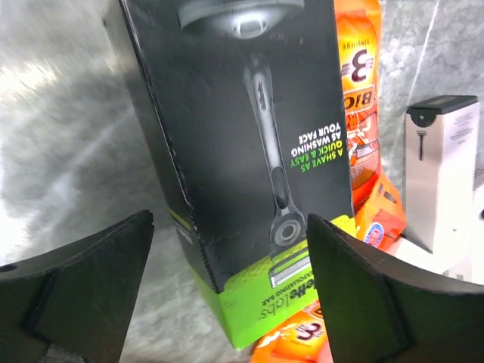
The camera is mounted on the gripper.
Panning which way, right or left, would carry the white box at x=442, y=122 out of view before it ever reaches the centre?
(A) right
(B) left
(B) left
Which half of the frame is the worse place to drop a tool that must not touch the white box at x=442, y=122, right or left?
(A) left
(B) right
(B) right
